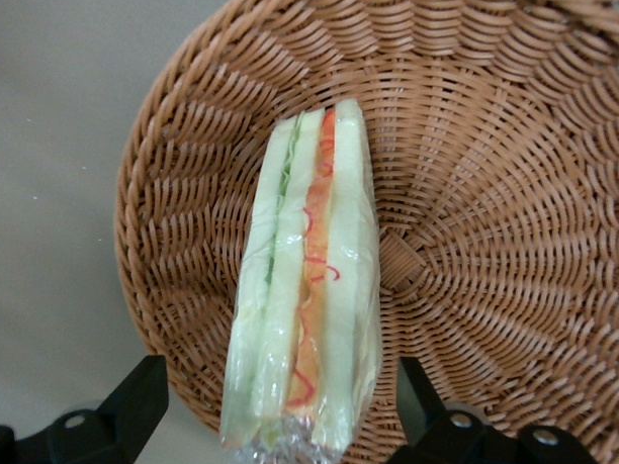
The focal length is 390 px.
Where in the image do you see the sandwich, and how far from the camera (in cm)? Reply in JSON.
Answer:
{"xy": [306, 282], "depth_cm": 14.9}

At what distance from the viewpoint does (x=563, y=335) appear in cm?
22.1

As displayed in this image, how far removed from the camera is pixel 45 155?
26.5 centimetres

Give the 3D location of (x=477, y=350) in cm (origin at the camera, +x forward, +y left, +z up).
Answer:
(23.3, -10.1, -7.1)

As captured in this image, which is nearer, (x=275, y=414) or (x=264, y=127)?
(x=275, y=414)

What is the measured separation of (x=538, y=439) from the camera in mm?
93

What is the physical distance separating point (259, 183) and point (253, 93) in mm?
53

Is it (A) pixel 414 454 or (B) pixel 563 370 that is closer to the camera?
(A) pixel 414 454

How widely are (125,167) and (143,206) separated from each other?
22 mm

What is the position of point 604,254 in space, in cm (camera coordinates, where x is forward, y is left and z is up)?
(20.2, -15.4, -1.2)

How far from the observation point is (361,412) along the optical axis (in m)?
0.143

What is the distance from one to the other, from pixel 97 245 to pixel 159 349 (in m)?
0.101

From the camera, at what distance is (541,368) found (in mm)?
229

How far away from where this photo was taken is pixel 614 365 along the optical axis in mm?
198

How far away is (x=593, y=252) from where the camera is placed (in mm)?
205

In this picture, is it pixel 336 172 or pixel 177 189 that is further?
pixel 177 189

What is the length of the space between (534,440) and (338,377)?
2.43 inches

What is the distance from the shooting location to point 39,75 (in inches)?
9.76
